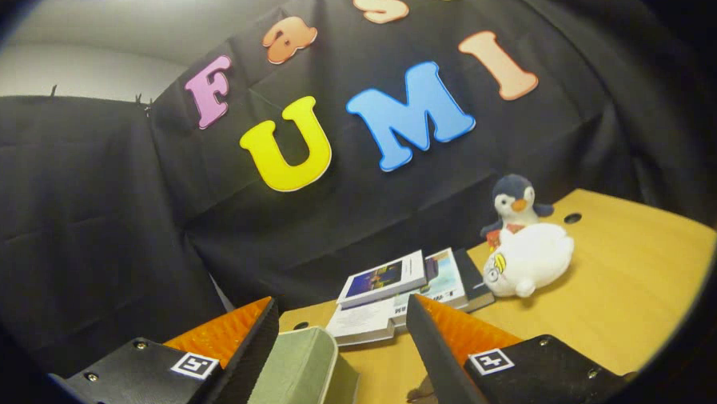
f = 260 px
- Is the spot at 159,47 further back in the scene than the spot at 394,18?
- Yes
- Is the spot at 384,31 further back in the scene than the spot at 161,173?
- No
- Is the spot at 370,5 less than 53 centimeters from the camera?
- No
